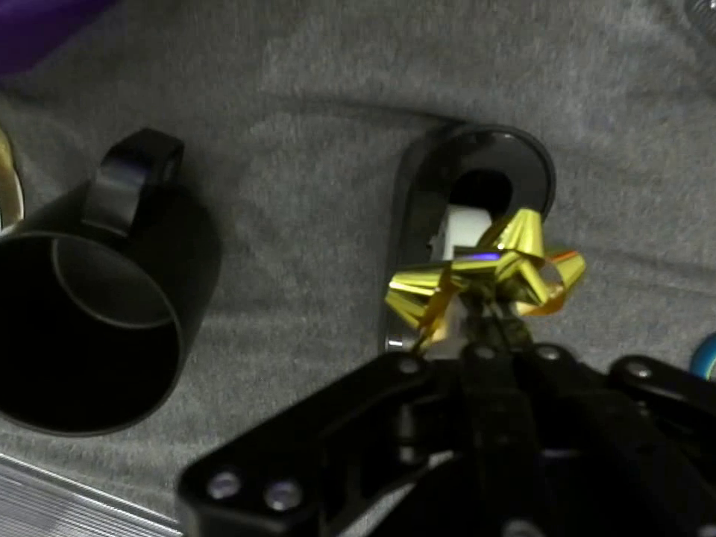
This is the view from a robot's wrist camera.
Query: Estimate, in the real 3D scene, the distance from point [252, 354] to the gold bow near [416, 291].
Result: approx. 0.178 m
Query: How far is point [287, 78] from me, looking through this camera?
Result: approx. 0.265 m
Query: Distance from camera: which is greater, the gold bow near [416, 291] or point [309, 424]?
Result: the gold bow near [416, 291]
